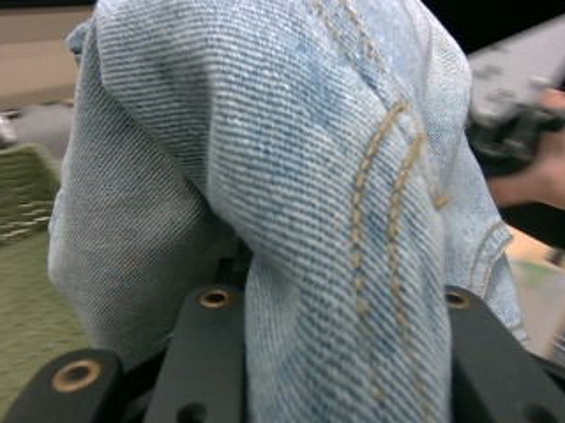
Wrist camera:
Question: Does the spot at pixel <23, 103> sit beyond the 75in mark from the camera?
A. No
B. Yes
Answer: A

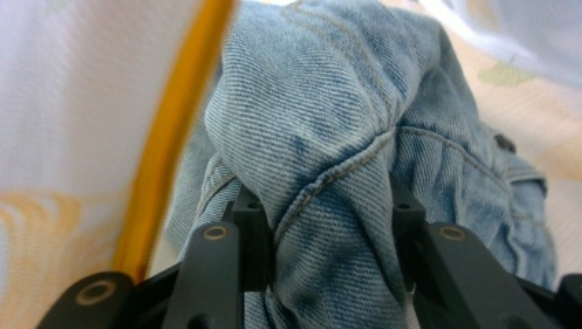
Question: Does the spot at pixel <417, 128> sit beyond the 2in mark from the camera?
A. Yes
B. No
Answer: A

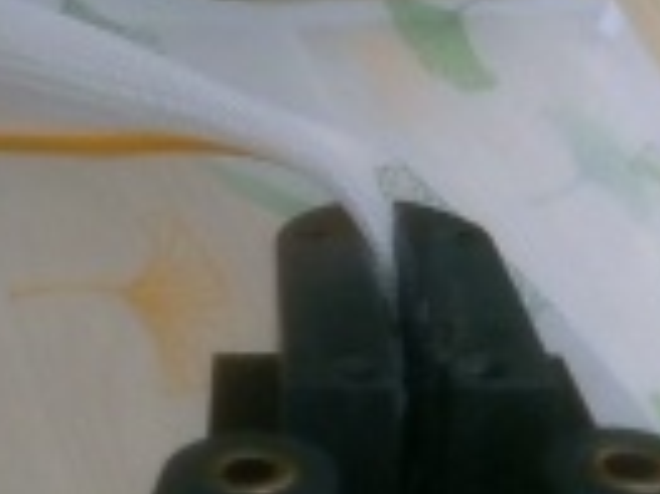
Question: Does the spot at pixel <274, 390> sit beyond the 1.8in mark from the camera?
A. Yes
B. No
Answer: A

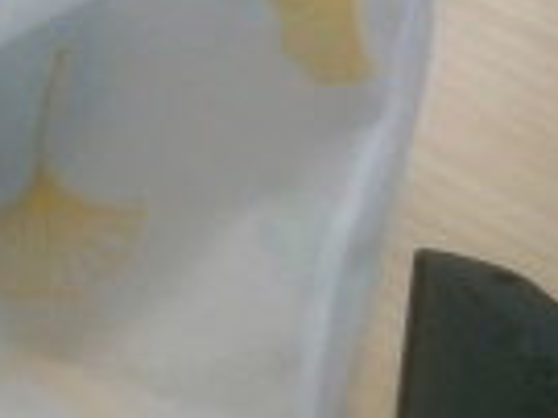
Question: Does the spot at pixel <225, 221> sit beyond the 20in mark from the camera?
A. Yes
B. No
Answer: B

